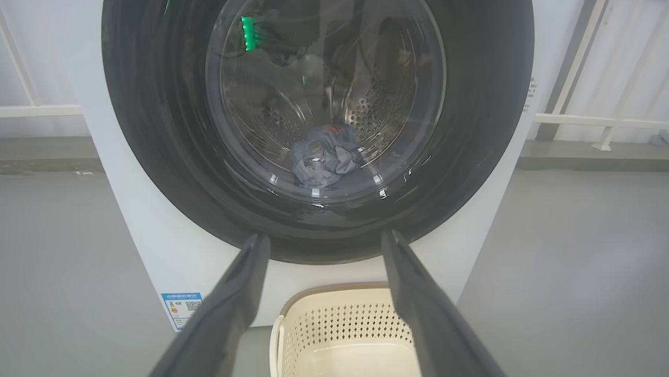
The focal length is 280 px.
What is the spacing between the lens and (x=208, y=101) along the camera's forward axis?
0.360 m

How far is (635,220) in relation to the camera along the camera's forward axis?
1.018 metres

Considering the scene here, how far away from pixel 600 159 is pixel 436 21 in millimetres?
1558

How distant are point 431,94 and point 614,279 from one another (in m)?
0.845

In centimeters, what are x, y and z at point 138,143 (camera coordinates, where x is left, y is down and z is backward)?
(22.9, -5.2, -33.2)

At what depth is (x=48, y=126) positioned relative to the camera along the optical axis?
1083 mm

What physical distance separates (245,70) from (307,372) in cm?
51.8

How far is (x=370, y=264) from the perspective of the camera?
50.6 centimetres

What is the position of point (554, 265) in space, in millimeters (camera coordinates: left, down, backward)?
(-642, 223, -794)

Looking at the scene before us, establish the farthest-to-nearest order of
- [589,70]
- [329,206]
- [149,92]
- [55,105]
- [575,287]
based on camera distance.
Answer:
[589,70]
[55,105]
[575,287]
[329,206]
[149,92]

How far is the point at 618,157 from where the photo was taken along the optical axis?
135.3 centimetres

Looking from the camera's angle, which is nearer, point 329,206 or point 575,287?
point 329,206

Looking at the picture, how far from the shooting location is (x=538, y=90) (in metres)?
0.396

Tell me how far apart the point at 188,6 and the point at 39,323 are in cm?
73.7

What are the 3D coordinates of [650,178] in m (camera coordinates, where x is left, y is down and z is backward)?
(-1.589, -0.055, -1.348)

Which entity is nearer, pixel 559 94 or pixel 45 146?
pixel 45 146

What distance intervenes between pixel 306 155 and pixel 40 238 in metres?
0.899

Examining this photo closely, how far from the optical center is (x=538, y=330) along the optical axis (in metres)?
0.600

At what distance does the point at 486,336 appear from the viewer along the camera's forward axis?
0.581 m

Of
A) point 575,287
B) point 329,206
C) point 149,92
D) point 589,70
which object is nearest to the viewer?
point 149,92

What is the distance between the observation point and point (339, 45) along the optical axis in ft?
1.166

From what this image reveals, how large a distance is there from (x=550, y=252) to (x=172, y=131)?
103.3cm

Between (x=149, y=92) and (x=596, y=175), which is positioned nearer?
(x=149, y=92)
